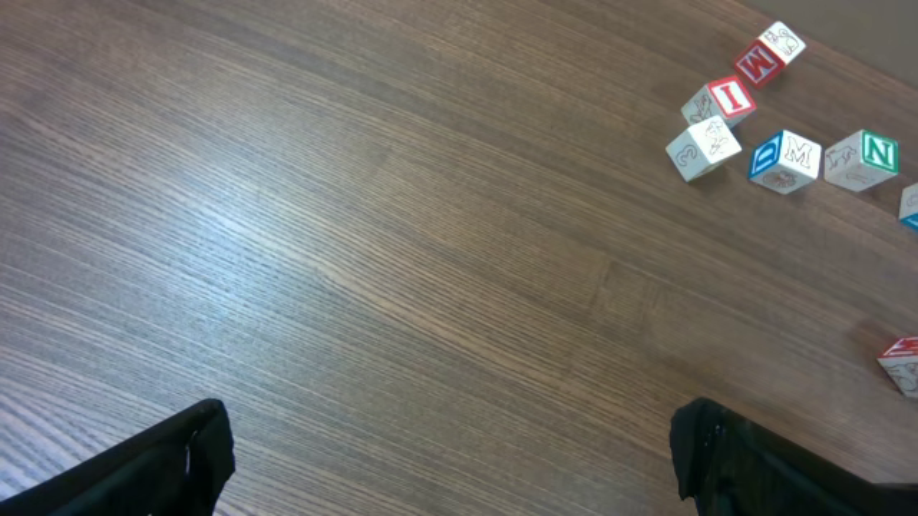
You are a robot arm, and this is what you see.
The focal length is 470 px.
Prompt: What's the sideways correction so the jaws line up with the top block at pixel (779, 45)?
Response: It's 246 millimeters to the right.

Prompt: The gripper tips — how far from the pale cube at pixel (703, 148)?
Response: roughly 297 millimeters

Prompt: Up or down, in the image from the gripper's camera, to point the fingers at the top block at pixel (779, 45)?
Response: It has to go up to point at the top block at pixel (779, 45).

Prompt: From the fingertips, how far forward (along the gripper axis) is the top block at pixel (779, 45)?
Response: I'd say 321 millimeters.

